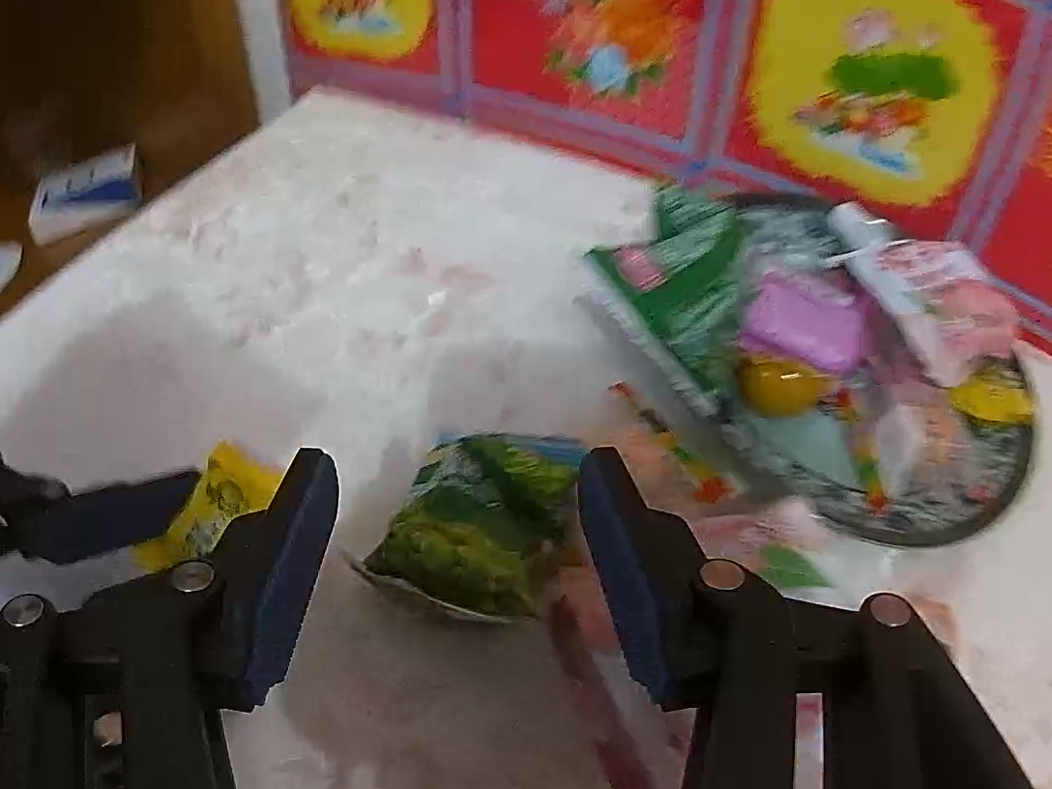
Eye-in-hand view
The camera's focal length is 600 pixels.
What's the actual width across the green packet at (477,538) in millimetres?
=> Best guess: 38 millimetres.
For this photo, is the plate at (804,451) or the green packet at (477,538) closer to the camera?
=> Looks like the green packet.
